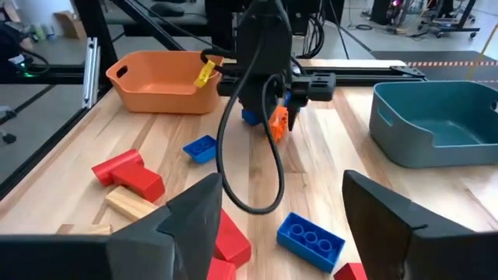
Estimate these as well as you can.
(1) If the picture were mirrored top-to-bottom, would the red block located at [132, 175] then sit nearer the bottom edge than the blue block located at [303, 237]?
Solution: Yes
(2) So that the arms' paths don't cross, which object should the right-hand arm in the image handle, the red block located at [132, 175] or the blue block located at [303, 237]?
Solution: The blue block
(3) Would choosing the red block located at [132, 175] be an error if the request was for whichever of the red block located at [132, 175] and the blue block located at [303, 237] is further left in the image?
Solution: No
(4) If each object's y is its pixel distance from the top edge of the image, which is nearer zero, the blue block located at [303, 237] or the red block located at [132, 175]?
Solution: The red block
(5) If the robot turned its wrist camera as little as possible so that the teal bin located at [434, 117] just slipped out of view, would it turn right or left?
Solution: Left
